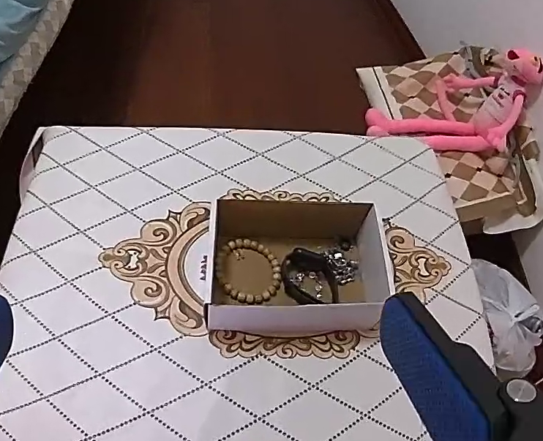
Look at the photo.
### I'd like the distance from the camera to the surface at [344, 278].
approximately 19.9in

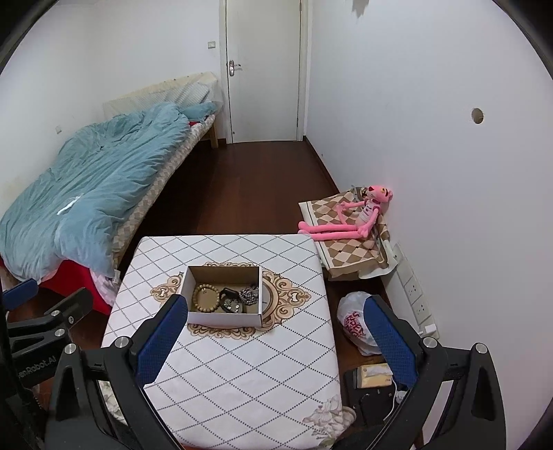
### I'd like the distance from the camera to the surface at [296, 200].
approximately 61.2in

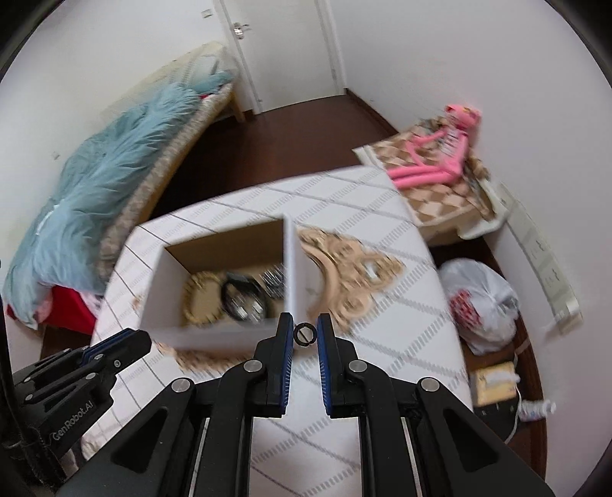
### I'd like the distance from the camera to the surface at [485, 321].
approximately 16.5in

